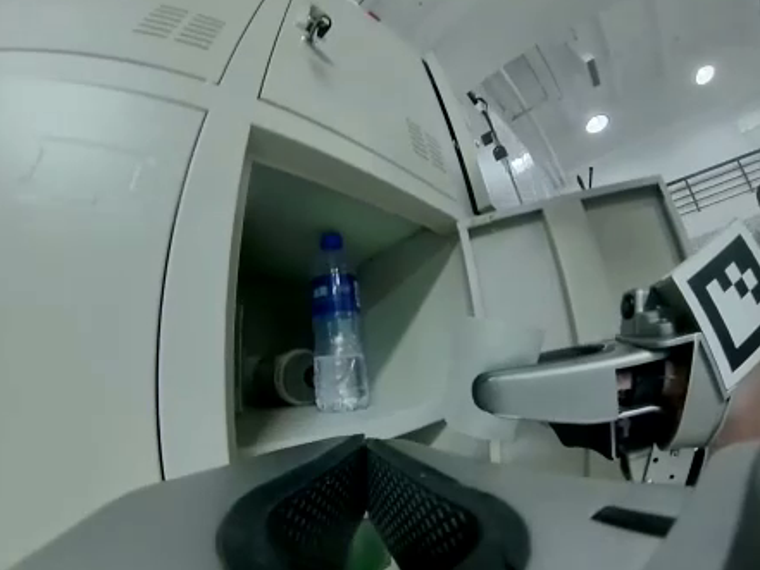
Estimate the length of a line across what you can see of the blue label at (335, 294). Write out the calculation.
Actual span ≈ 5.5 cm
Edge pixels: (312, 294), (357, 294)
Span in the image = 357 - 312 = 45 px
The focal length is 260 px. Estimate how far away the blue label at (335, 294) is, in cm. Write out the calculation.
Depth = focal length · actual span / span in the image = 260 · 5.5 / 45 = 31.8 cm
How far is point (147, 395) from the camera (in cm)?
8.8
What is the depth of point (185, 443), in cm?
9.2
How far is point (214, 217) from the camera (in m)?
0.122
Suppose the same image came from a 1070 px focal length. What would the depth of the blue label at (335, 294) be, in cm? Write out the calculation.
Depth = focal length · actual span / span in the image = 1070 · 5.5 / 45 = 130.8 cm
